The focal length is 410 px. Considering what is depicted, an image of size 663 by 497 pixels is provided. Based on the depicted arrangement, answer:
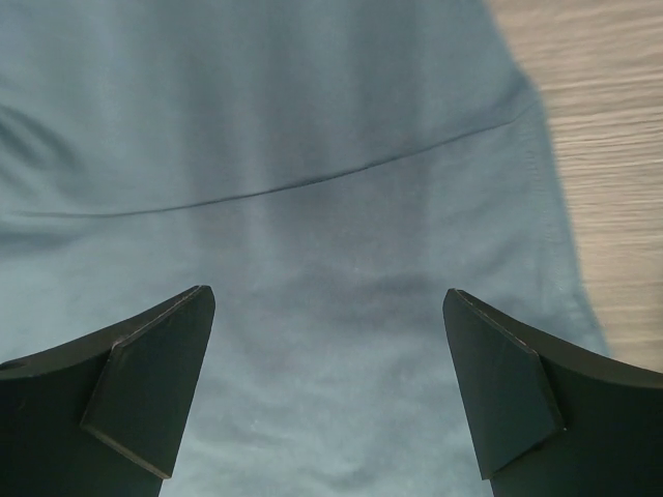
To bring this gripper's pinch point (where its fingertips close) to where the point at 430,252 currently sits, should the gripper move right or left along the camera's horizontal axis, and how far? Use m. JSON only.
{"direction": "right", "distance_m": 0.047}

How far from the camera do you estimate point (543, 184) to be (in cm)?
17.0

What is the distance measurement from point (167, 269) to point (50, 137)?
0.244 ft

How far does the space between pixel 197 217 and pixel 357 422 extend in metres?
0.14

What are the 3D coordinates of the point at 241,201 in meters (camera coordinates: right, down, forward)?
(-0.040, -0.021, 0.178)

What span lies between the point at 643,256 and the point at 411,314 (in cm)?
10.7

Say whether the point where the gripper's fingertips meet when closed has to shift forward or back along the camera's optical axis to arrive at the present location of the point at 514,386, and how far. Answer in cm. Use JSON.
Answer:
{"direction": "back", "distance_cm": 5.7}

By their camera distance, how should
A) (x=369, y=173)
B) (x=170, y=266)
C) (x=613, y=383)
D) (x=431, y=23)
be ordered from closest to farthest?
(x=613, y=383) < (x=431, y=23) < (x=369, y=173) < (x=170, y=266)

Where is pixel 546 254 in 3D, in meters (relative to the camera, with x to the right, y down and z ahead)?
(0.097, 0.003, 0.183)

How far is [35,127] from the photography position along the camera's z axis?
16.9 centimetres

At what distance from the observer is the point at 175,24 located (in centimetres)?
15.2

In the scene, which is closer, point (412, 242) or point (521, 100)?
point (521, 100)

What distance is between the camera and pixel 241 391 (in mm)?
223

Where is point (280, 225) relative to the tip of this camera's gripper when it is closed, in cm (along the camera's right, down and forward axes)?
(-2.1, -2.8, 3.3)

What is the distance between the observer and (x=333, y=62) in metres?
0.15

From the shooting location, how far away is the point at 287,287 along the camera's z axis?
19.5cm

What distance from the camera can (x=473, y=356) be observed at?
0.12 m

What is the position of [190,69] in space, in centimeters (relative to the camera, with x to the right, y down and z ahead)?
(-5.6, -7.0, 15.8)

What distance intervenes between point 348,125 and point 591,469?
0.14 m

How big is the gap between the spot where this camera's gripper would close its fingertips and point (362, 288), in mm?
47

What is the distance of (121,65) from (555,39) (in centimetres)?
16.6

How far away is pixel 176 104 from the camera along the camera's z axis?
0.16 meters

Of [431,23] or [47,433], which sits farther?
[431,23]

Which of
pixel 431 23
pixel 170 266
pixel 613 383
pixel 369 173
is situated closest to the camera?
pixel 613 383

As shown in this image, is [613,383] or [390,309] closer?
[613,383]

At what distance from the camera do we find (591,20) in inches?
5.73

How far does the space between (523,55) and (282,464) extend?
0.25 m
